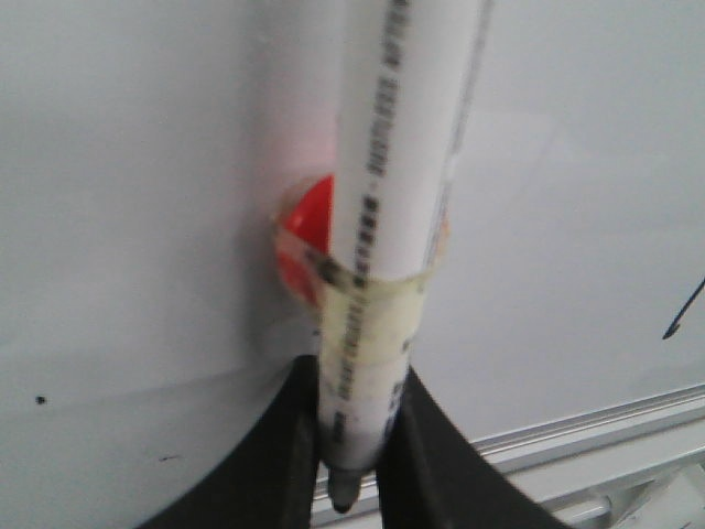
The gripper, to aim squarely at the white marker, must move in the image up.
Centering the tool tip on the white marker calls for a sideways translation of 6 mm to the right.
